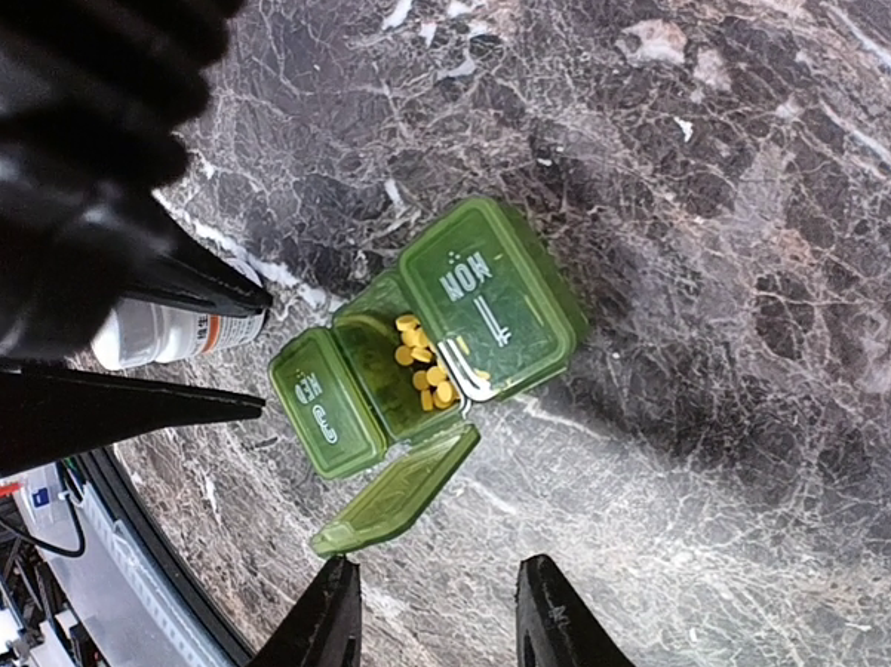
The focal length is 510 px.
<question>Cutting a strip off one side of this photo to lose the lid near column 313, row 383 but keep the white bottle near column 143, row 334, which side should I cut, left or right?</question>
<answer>Right</answer>
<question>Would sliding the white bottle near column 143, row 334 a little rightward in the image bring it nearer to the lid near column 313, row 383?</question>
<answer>Yes</answer>
